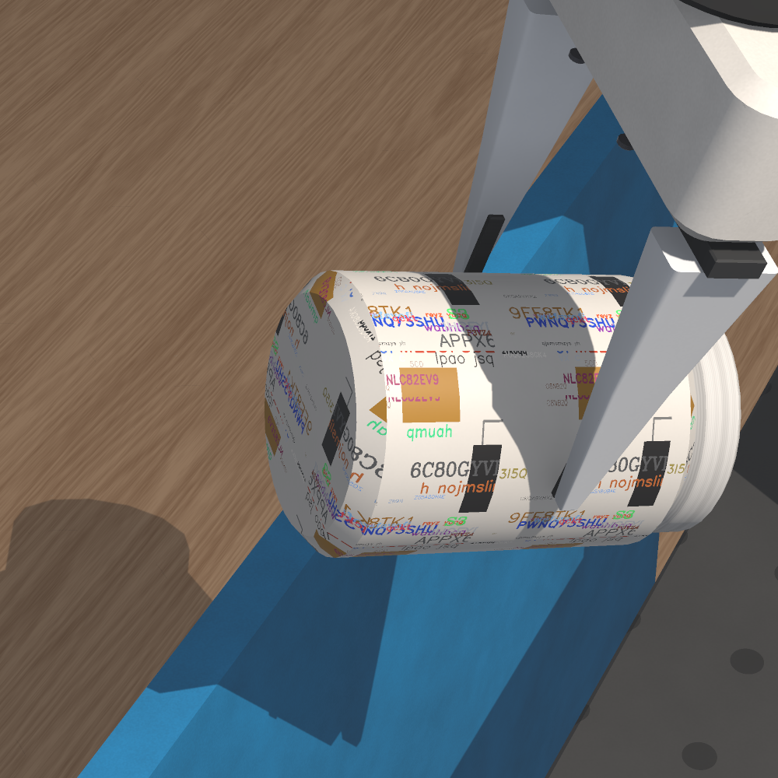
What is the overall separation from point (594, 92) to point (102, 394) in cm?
76.0

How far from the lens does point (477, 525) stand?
1.858ft

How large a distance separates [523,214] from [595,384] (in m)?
0.33

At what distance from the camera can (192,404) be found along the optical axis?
2115 mm

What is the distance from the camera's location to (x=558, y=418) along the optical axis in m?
0.56

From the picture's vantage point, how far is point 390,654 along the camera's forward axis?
32.17 inches

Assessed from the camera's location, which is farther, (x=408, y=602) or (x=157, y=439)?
(x=157, y=439)

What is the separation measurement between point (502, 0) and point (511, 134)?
2.15 metres

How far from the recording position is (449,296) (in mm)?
565

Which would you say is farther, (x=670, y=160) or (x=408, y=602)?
(x=408, y=602)

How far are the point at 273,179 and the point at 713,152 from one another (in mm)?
1954

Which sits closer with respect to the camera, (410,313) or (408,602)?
(410,313)

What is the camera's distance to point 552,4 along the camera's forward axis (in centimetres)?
53.1

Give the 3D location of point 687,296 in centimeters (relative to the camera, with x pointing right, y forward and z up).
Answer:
(7.1, 49.4, 2.2)

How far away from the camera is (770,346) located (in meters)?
2.16

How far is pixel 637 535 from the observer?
597 mm

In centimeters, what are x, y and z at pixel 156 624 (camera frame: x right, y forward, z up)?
(-21.2, 189.4, -21.4)

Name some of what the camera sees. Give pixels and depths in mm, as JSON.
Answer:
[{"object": "jar", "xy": [475, 416], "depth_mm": 550}]
